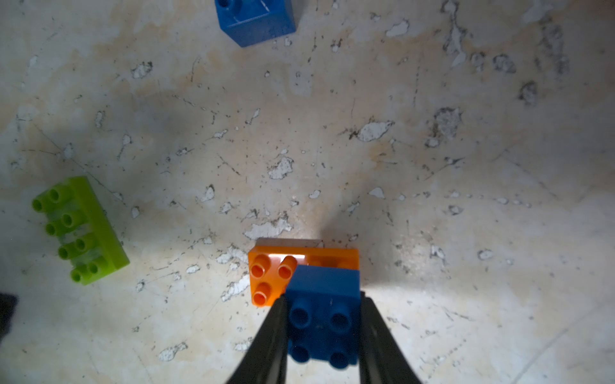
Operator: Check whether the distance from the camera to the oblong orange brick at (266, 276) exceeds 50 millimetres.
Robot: Yes.
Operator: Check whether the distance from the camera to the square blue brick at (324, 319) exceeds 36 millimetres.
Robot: Yes.
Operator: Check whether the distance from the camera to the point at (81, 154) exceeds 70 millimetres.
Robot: Yes.
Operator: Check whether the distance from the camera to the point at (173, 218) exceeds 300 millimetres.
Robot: No.
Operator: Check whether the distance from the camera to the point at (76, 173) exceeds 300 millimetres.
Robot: No.
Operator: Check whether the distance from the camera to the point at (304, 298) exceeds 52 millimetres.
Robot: Yes.
